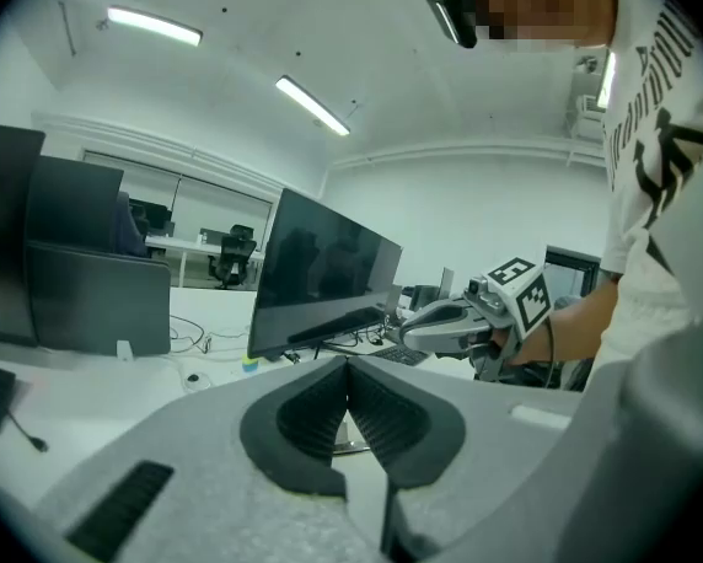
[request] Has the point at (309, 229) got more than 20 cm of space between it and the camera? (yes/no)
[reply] yes
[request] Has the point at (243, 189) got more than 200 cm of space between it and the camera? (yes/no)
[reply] yes
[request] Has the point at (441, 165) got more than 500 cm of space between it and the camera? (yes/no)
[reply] no
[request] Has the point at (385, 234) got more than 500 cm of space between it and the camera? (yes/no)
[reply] no
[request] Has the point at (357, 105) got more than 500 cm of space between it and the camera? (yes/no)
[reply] no
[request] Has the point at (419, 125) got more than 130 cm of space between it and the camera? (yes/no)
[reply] yes
